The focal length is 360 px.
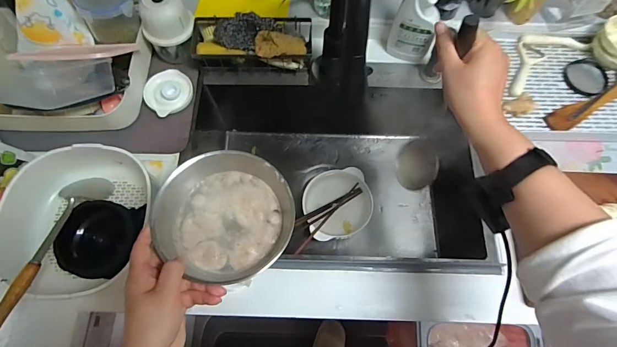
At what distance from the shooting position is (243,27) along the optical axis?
706 millimetres

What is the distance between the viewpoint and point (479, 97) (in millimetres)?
388

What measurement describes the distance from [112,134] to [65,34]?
0.691 feet

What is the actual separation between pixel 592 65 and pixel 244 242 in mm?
792

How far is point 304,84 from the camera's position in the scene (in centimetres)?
77.0

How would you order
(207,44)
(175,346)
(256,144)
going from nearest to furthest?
(175,346), (207,44), (256,144)

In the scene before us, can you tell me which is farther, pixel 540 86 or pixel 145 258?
pixel 540 86

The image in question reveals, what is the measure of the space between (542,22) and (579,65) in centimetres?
12.0

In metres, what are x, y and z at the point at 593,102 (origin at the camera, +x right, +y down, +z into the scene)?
(0.571, -0.143, 0.712)

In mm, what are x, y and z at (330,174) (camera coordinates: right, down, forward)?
(51, 2, 828)

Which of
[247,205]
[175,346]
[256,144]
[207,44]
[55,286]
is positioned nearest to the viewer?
[175,346]

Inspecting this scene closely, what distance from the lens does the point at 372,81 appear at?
728mm

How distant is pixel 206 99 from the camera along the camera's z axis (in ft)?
2.633

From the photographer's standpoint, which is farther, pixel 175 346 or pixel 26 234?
pixel 26 234

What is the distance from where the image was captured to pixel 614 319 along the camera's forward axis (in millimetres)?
273

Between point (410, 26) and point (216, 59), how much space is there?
382 millimetres

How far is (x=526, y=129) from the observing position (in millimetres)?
698

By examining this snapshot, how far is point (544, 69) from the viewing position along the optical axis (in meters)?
0.747

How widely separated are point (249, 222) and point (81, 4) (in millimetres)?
520

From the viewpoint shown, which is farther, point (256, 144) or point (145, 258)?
point (256, 144)

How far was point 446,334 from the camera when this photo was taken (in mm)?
752

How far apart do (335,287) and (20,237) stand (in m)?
0.526

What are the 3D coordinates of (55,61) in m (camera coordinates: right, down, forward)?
(-0.499, -0.221, 0.702)
